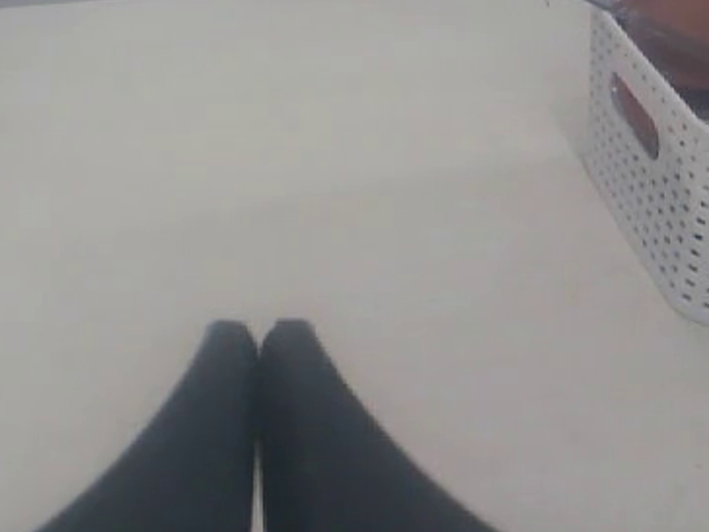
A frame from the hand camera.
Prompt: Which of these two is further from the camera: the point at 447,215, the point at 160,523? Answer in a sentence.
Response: That would be the point at 447,215.

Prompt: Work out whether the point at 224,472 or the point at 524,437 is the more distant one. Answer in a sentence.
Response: The point at 524,437 lies farther out.

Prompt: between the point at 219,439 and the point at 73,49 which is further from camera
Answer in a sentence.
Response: The more distant is the point at 73,49.

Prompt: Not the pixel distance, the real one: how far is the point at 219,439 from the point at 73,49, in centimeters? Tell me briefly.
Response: Somewhere around 58.0 centimetres.

